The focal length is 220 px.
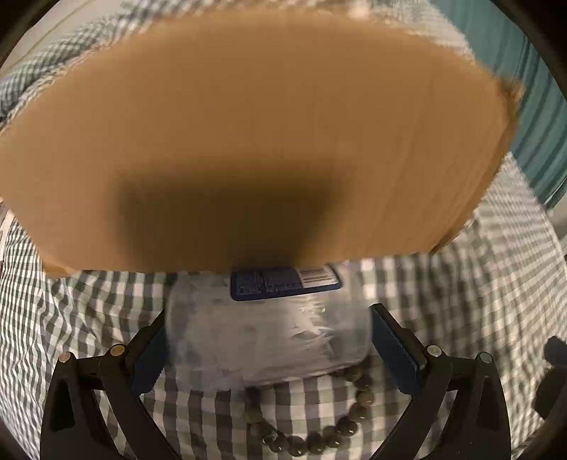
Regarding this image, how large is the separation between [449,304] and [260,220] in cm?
18.6

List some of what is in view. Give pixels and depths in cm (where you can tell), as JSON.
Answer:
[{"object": "bead bracelet", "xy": [319, 428]}, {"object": "clear plastic jar", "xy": [266, 336]}, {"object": "cardboard box", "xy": [248, 142], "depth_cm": 6.1}]

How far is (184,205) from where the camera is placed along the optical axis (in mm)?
78

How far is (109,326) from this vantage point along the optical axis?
0.119 m

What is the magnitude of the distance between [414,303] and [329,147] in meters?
0.148

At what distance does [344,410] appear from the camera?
104 mm

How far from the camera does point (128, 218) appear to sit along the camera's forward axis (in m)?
0.079

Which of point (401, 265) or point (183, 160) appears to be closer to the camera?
point (183, 160)

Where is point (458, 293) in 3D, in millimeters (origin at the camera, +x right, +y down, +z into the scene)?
(172, 48, 154)

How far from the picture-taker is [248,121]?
0.055m

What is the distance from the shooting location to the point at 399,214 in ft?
0.301

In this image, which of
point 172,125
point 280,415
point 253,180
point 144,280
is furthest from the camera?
point 144,280

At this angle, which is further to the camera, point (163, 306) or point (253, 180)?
point (163, 306)

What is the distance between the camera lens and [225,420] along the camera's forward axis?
0.098m

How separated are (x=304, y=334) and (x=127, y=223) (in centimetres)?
10.0

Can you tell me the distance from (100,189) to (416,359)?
0.140 meters

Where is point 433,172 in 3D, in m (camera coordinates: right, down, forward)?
(0.065, -0.030, 0.071)

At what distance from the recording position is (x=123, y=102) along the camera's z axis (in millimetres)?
41
